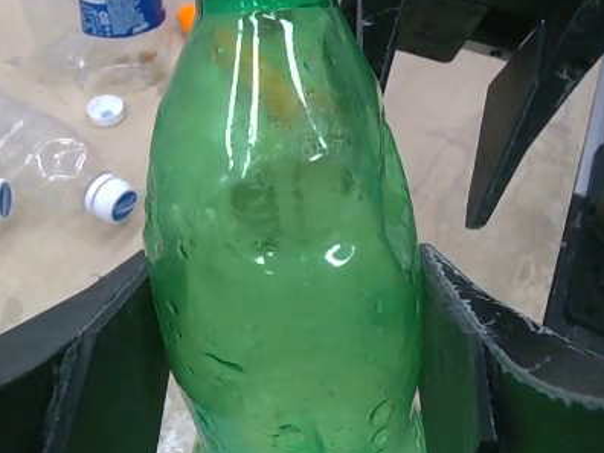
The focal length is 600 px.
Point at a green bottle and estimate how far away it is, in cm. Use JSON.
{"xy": [282, 238], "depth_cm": 9.8}
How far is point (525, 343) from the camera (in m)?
0.085
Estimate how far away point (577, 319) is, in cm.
42.1
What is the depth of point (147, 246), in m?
0.110
